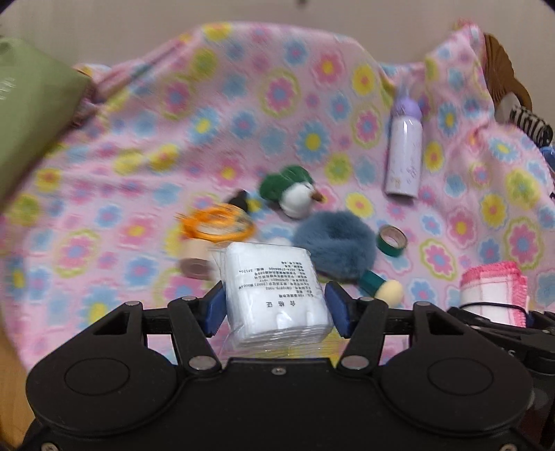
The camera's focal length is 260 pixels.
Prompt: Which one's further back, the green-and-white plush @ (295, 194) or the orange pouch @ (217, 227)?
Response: The green-and-white plush.

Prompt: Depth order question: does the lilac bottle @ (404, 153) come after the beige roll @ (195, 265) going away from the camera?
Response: Yes.

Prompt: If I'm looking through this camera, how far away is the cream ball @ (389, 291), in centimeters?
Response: 26.4 centimeters.

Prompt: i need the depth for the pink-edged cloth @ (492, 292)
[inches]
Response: 6.3 inches.

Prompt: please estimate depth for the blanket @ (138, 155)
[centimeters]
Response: 38.6 centimeters.

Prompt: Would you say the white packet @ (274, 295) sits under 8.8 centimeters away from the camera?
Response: No.

